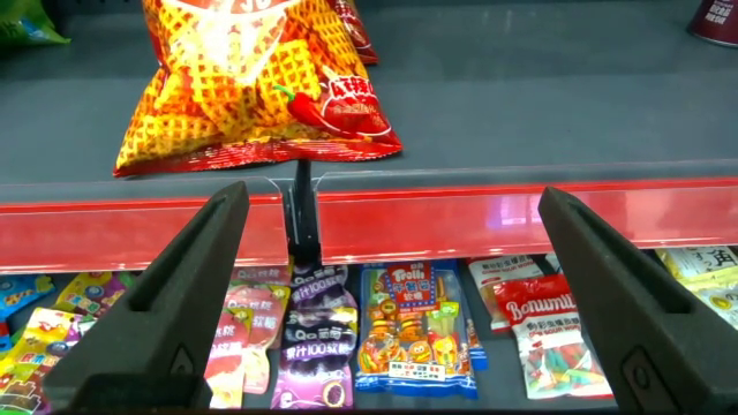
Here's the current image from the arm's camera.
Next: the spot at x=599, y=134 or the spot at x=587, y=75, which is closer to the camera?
spot at x=599, y=134
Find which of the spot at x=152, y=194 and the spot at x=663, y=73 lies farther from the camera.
spot at x=663, y=73
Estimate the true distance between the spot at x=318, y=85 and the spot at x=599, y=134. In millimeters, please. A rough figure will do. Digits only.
180
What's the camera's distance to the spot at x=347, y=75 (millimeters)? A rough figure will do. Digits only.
211
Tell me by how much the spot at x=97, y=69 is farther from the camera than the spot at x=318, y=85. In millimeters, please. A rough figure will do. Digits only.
123
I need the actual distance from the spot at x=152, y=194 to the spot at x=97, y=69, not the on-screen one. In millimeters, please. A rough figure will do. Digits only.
195
